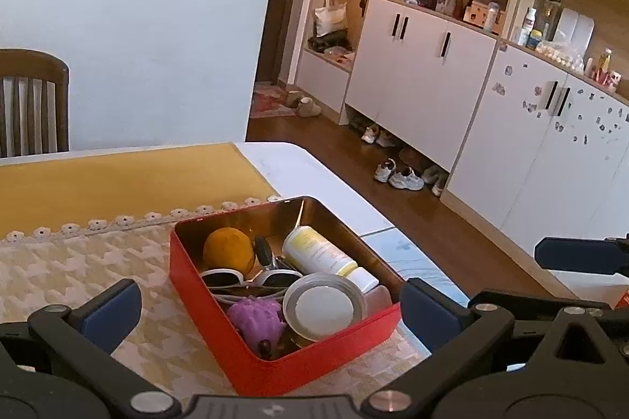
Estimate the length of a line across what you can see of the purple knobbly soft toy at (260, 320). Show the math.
True size ≈ 4.6 cm
Edge pixels: (245, 298), (277, 343)
Size in the image = sqrt((277 - 245)^2 + (343 - 298)^2) = 55 px
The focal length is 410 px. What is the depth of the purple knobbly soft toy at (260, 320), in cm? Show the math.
Distance = focal length * true size / size in the image = 410 * 4.6 / 55 = 34.3 cm
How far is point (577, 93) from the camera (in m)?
1.395
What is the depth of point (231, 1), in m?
1.234
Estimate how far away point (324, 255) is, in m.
0.404
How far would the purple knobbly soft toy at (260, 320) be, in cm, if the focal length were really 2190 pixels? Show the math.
Distance = focal length * true size / size in the image = 2190 * 4.6 / 55 = 183.2 cm
